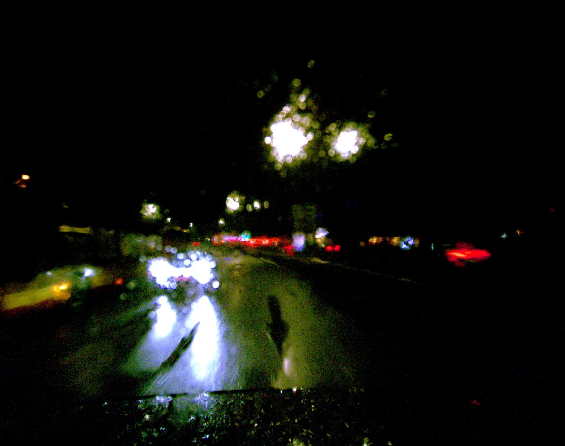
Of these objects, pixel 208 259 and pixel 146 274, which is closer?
pixel 208 259

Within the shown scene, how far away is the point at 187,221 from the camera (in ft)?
198

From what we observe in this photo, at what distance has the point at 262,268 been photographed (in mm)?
20472

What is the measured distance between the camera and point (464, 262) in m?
15.2

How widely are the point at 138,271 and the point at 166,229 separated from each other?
445cm

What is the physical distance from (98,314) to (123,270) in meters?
2.76

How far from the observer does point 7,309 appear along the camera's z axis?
192 inches

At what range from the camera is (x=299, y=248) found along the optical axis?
35081 millimetres

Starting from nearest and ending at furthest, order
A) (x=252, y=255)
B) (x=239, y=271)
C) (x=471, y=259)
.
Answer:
(x=471, y=259)
(x=239, y=271)
(x=252, y=255)

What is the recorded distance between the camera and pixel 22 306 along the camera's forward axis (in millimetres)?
5233

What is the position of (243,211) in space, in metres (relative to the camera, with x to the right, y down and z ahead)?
(-9.49, -2.52, 65.22)

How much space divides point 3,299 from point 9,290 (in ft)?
0.56

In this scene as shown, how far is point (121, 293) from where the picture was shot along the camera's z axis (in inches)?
369

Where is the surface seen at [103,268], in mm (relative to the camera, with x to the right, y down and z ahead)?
(-5586, 1391, 8303)

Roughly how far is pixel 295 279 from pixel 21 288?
34.1 ft

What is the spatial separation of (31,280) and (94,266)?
2.30 meters

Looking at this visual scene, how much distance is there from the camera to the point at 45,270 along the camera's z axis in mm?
5962

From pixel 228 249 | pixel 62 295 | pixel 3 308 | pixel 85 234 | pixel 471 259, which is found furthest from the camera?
pixel 228 249

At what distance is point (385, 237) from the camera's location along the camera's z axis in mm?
52705

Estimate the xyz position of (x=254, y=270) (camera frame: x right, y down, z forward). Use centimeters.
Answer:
(-198, 311, 1842)

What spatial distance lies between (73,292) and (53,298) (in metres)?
0.50

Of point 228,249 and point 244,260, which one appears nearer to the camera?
point 244,260

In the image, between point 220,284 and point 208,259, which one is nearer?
point 208,259
